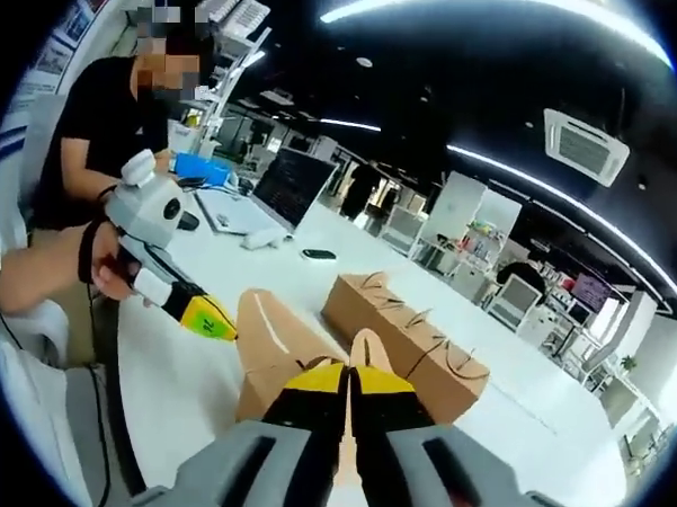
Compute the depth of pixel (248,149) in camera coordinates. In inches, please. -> 193.3 inches
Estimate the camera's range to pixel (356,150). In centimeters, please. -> 496.2 centimeters
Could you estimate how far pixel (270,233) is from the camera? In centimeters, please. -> 58.3 centimeters
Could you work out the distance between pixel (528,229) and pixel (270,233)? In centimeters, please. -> 583.2 centimeters
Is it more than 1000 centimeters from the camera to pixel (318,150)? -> No
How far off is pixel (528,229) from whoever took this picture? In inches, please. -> 164.5 inches
